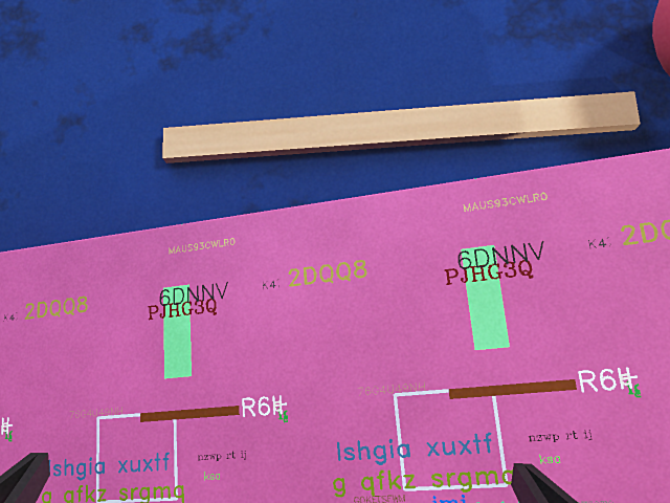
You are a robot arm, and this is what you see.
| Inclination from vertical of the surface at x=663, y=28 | 2 deg |
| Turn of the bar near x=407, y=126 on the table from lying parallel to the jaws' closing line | 2 deg |
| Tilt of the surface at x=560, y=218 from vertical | 81 deg |
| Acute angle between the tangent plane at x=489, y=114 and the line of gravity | 90 deg |
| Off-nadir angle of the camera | 15 deg |
